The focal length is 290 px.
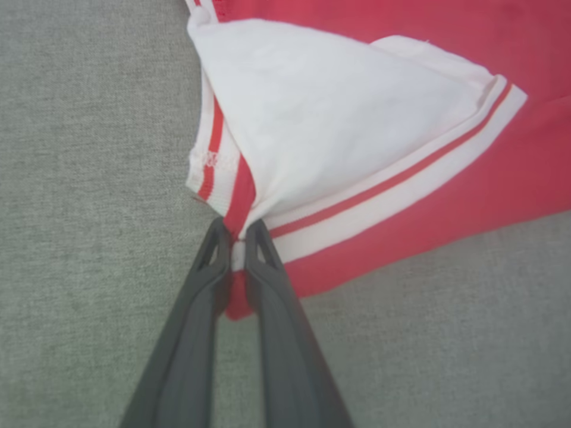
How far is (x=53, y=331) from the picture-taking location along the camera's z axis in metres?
0.11

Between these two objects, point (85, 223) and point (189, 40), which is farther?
point (189, 40)

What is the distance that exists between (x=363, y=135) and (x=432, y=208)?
47 mm

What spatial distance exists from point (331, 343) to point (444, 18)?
196mm

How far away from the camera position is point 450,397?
13.5 centimetres

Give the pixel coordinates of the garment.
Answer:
(405, 178)

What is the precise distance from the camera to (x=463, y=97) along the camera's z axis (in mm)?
139

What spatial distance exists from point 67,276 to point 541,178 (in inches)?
9.01

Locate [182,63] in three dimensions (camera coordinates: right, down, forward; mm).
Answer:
(-53, -78, 141)

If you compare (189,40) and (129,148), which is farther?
(189,40)

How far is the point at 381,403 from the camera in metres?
0.13

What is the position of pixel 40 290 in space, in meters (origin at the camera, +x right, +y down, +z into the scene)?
(-0.100, 0.032, 0.107)

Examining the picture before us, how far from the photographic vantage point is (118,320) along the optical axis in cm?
11.1

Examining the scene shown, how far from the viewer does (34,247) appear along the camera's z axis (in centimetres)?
10.9

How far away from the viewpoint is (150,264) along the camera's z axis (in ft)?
0.38

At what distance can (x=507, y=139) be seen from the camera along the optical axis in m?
0.16
